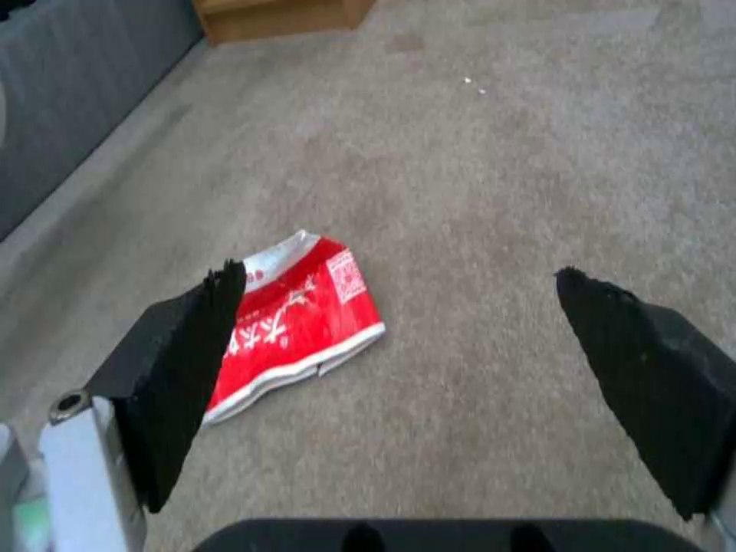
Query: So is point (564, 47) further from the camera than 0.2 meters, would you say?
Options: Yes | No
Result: Yes
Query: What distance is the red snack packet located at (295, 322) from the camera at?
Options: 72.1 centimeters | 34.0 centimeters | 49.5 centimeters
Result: 34.0 centimeters
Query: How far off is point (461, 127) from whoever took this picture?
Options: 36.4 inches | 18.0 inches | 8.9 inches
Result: 18.0 inches
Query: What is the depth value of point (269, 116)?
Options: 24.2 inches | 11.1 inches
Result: 24.2 inches
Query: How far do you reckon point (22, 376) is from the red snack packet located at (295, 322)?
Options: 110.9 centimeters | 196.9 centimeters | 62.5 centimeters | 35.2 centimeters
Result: 35.2 centimeters
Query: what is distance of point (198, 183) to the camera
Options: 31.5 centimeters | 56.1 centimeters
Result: 56.1 centimeters
